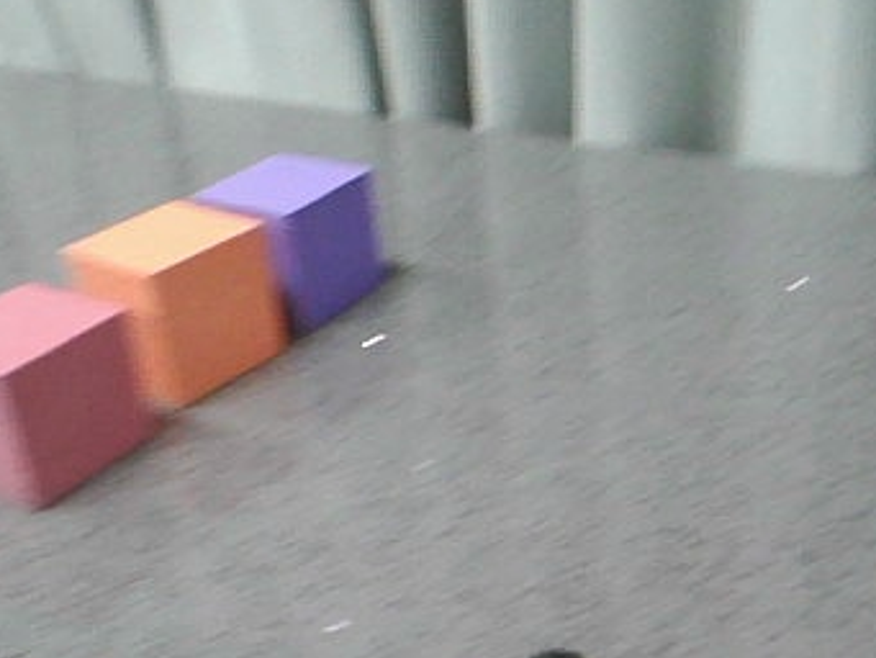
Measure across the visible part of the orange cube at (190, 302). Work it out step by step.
Physical span ≈ 8.4 cm
Edges: (149, 211), (227, 382)
Span in the image = √((227 − 149)² + (382 − 211)²) = 188 px
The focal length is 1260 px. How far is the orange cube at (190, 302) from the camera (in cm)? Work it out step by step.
Distance from the camera = focal length × physical span ÷ span in the image = 1260 × 8.4 ÷ 188 = 56.3 cm
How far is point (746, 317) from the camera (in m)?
0.568
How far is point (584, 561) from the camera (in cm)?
42.7
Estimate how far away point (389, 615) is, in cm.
41.1
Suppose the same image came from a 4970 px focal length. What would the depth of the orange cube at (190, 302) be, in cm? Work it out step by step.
Distance from the camera = focal length × physical span ÷ span in the image = 4970 × 8.4 ÷ 188 = 222.1 cm
